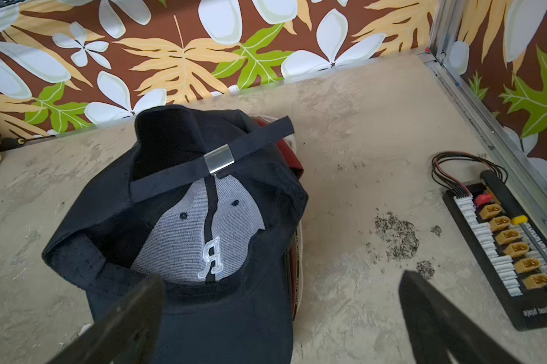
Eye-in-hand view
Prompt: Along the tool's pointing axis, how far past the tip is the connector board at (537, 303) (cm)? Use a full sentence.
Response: Along the gripper's pointing direction, the connector board at (537, 303) lies ahead of the fingertips by 8.8 cm.

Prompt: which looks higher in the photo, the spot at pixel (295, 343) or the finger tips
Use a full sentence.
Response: The finger tips are higher in the photo.

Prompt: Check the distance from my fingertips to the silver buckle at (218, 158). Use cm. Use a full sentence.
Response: The gap between the jaw tips and the silver buckle at (218, 158) is about 11.1 cm.

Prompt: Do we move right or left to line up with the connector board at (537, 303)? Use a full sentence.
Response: In the photo, the connector board at (537, 303) is found to the right of the gripper.

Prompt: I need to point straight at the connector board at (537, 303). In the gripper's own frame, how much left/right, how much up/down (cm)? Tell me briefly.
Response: Go 24.3 cm to the right and 14.2 cm down.

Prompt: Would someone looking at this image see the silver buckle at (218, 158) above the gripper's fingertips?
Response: Yes.

